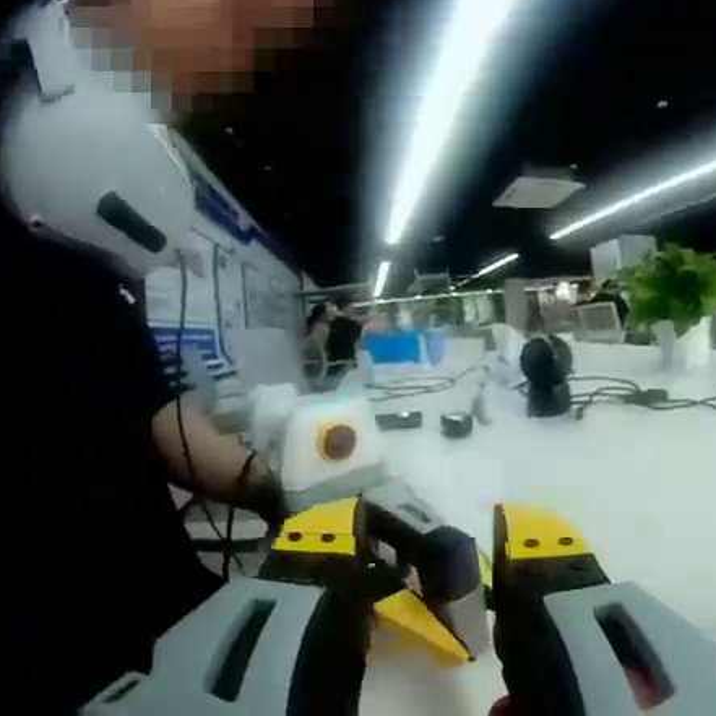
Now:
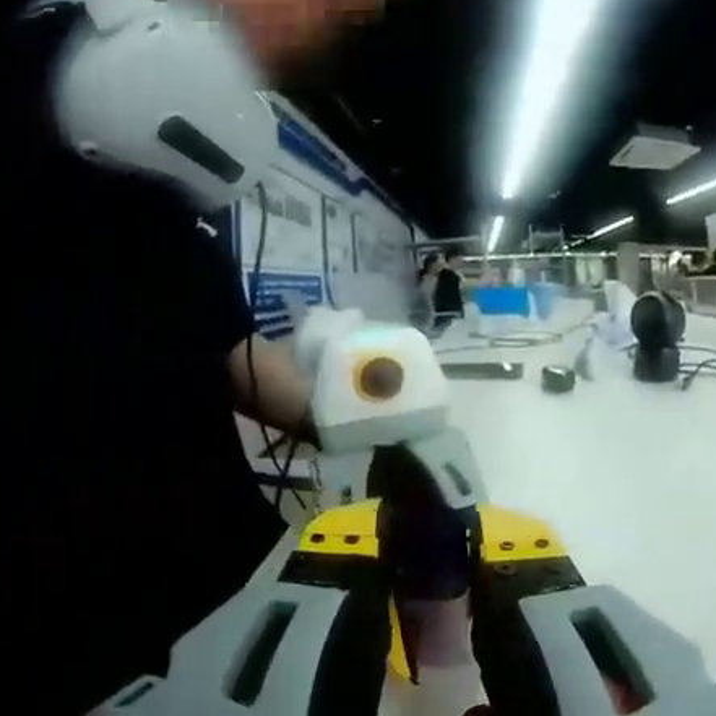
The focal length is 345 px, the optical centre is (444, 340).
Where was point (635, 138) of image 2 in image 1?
[519, 180]
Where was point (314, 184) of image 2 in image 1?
[207, 233]
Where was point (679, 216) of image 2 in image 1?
[564, 249]
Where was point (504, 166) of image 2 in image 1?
[390, 213]
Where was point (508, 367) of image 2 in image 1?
[407, 417]
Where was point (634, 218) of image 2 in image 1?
[519, 255]
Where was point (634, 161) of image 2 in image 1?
[517, 201]
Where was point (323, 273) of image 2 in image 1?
[217, 326]
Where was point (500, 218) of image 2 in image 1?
[387, 263]
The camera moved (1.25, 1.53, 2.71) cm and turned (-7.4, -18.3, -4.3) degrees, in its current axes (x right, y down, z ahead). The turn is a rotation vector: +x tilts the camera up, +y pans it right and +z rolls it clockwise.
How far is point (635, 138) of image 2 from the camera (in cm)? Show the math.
Same point in image 1: (519, 180)
Lens distortion: too large to triangulate
Depth by eye ≈ 265.8 cm
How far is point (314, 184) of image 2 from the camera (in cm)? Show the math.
Same point in image 1: (207, 233)
Lens distortion: too large to triangulate
Depth by eye ≈ 244.6 cm
